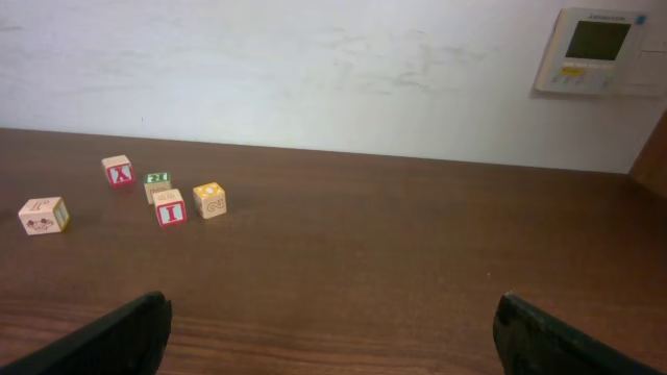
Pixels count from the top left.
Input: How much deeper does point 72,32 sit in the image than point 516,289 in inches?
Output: 7.6 in
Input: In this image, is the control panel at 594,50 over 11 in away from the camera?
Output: yes
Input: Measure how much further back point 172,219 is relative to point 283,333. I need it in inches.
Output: 4.6 in
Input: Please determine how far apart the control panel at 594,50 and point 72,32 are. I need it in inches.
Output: 33.1 in
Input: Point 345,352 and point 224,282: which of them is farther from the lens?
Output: point 224,282
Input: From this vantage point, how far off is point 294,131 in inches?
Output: 24.4 in
